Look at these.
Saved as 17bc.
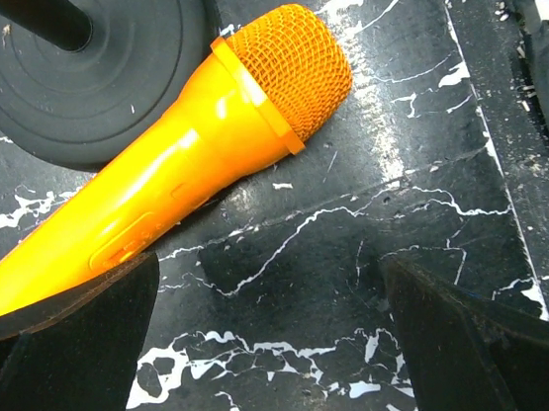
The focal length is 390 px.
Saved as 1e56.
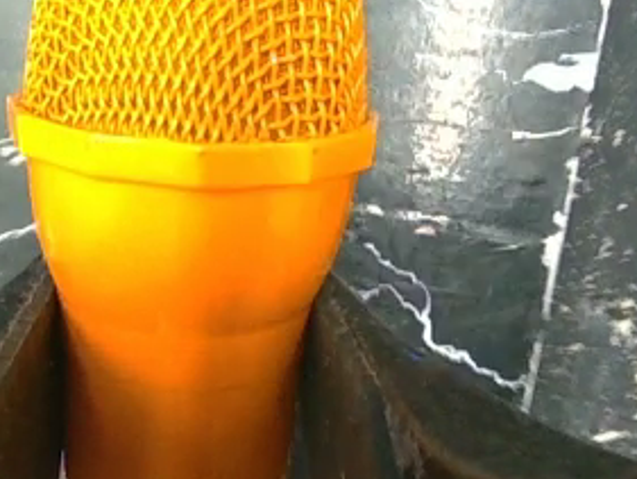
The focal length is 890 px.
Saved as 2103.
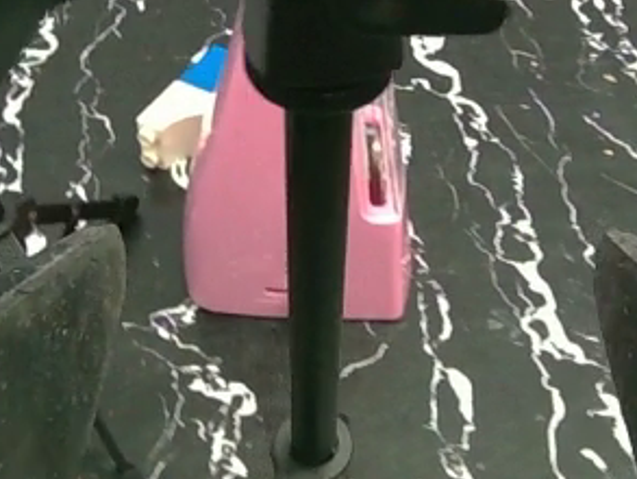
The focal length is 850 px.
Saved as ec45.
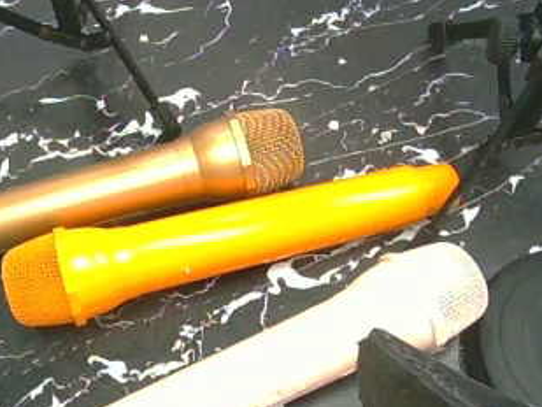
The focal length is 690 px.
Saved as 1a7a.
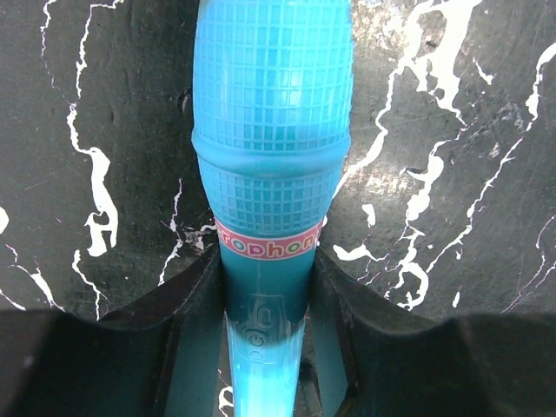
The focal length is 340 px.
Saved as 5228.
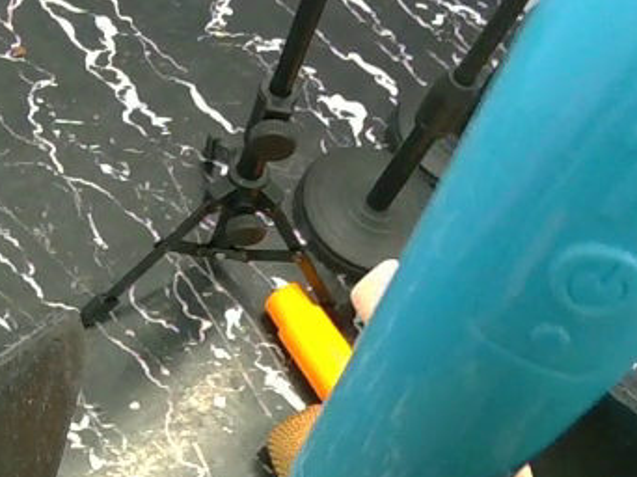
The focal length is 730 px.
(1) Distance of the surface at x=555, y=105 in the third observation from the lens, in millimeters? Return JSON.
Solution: {"result_mm": 527}
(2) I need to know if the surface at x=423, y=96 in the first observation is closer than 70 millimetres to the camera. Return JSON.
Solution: {"result": false}
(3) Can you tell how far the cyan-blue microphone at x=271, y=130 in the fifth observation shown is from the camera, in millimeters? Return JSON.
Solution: {"result_mm": 80}
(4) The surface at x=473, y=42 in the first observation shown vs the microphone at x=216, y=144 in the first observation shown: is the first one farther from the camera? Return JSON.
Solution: {"result": true}
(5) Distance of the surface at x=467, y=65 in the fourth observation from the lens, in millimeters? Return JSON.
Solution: {"result_mm": 441}
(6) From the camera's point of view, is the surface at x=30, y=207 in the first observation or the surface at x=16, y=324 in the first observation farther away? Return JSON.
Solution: {"result": "surface at x=30, y=207 in the first observation"}
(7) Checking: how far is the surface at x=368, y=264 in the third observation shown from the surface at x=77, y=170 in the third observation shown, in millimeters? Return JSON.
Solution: {"result_mm": 187}
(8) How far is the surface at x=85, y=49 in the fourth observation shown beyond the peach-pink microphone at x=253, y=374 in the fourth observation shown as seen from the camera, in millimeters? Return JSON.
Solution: {"result_mm": 120}
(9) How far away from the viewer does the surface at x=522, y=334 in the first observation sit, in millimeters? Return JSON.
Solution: {"result_mm": 73}
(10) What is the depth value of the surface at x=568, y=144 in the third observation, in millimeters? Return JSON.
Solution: {"result_mm": 505}
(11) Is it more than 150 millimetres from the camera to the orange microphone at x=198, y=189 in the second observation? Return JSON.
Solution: {"result": false}
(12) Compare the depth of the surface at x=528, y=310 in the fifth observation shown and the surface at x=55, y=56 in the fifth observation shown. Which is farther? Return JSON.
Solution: {"result": "surface at x=528, y=310 in the fifth observation shown"}
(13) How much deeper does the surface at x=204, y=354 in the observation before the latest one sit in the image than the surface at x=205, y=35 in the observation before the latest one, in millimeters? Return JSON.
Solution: {"result_mm": 26}
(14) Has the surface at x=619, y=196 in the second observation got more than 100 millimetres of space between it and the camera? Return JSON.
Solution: {"result": true}
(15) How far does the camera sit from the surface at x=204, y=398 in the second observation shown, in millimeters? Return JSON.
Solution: {"result_mm": 116}
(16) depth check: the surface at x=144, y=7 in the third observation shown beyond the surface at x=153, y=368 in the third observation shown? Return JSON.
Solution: {"result": true}
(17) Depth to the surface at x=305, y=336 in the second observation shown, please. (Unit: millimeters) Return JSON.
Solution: {"result_mm": 129}
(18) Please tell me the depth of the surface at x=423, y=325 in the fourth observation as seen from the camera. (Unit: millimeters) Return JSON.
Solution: {"result_mm": 312}
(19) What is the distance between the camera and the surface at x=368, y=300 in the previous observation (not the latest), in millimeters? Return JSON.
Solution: {"result_mm": 86}
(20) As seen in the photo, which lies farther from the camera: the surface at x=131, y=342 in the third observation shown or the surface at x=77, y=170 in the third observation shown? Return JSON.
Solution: {"result": "surface at x=77, y=170 in the third observation shown"}
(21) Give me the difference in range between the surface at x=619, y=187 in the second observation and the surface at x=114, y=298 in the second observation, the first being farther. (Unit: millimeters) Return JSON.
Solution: {"result_mm": 76}
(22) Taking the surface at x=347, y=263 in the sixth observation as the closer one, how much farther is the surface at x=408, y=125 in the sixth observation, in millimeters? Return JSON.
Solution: {"result_mm": 78}
